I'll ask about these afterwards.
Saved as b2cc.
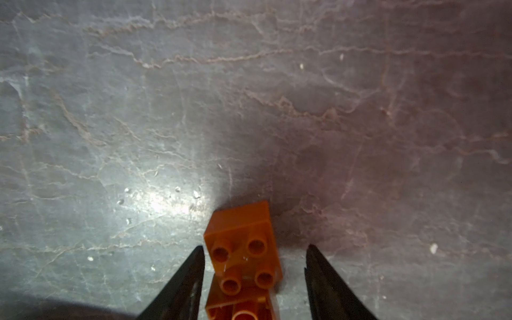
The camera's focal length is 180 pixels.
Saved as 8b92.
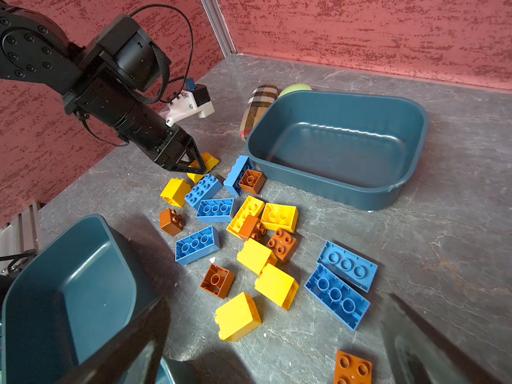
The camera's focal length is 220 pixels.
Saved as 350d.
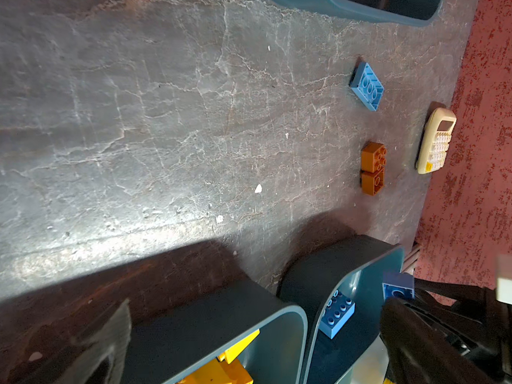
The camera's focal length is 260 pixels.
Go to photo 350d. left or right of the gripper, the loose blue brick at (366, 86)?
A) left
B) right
B
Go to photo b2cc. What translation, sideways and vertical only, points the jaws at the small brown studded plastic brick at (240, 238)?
Left: 0.004 m, up: 0.020 m
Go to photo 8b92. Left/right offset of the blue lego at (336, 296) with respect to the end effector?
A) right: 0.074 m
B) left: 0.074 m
A
